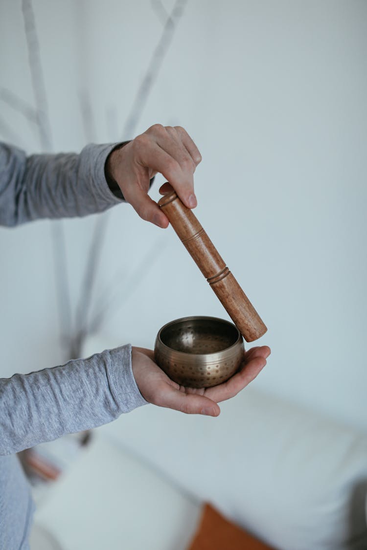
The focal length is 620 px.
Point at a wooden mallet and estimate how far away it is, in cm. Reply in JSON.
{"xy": [213, 267], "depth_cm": 66.9}
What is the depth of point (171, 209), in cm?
65.0
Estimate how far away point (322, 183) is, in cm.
93.0
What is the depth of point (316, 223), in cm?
95.5
